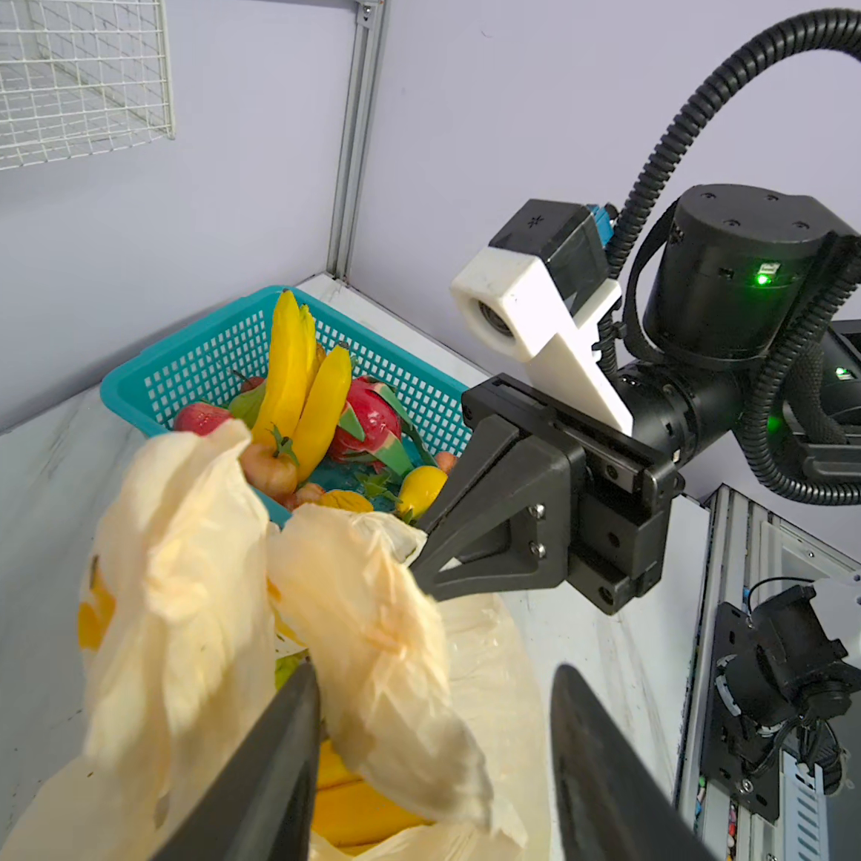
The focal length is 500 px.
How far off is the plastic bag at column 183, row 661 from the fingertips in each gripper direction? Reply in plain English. It needs 0.044 m left, 0.013 m up and 0.002 m back.
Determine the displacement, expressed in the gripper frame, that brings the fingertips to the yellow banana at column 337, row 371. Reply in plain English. In the end effector's own frame, reaching the yellow banana at column 337, row 371 takes a move of 0.099 m left, 0.106 m down and 0.406 m forward.
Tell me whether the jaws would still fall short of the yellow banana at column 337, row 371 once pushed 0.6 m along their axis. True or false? false
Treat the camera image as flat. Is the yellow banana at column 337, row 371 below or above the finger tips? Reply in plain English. In the camera image, the yellow banana at column 337, row 371 is above the finger tips.
